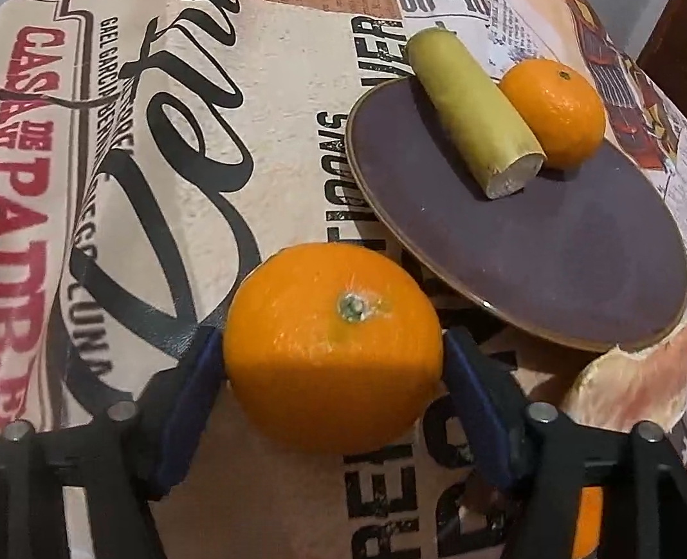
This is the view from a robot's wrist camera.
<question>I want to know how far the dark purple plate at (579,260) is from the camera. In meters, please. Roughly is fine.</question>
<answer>0.16 meters</answer>
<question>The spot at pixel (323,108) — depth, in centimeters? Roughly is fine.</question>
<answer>20 centimeters</answer>
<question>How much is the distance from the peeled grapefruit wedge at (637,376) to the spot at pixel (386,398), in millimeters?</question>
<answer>94 millimeters</answer>
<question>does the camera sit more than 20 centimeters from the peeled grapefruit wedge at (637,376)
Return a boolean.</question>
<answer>false</answer>
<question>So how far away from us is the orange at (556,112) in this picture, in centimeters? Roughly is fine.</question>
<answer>16 centimeters</answer>
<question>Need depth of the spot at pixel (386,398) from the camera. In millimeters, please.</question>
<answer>94 millimeters</answer>
